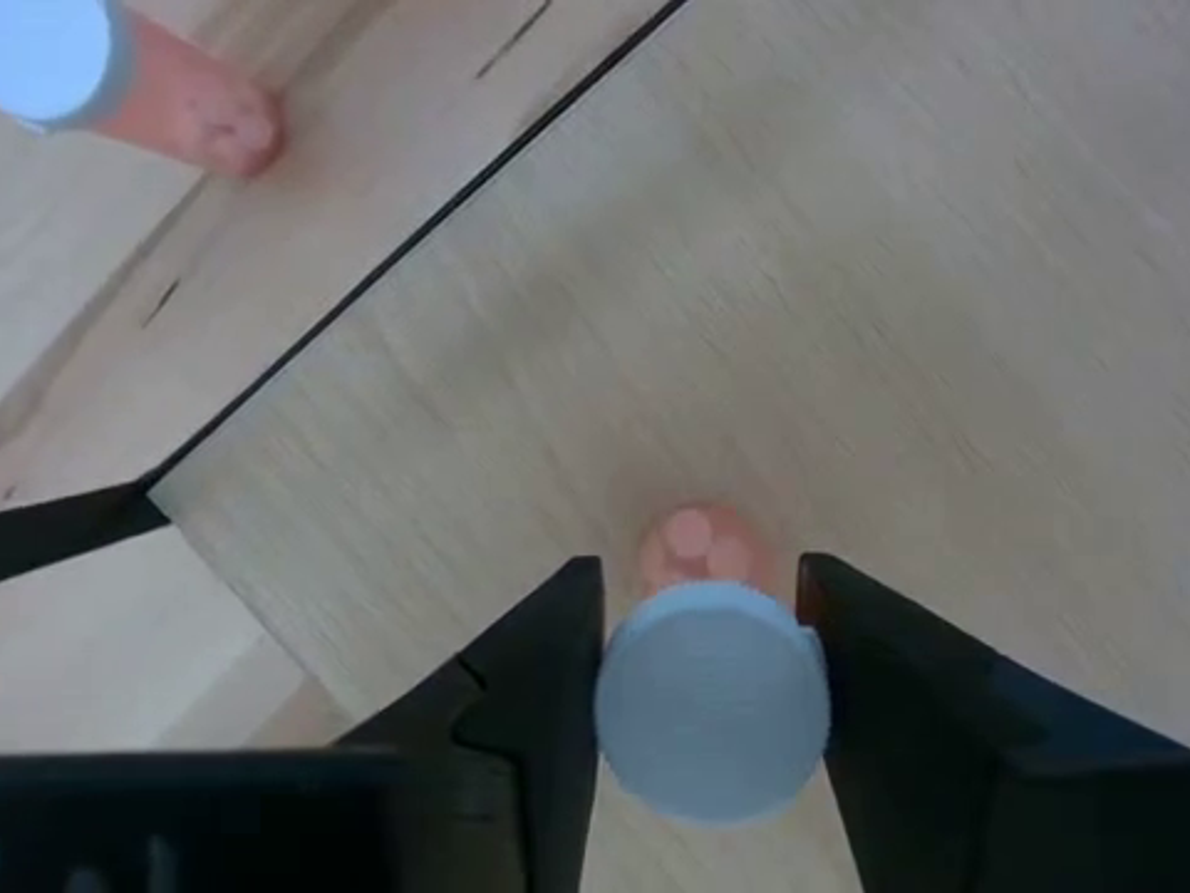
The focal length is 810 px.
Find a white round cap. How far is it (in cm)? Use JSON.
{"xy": [712, 708], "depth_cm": 8.2}
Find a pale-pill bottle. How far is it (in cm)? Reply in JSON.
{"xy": [68, 63], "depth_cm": 12.4}
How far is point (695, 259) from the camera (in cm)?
13.5
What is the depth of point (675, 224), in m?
0.134
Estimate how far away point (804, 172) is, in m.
0.131
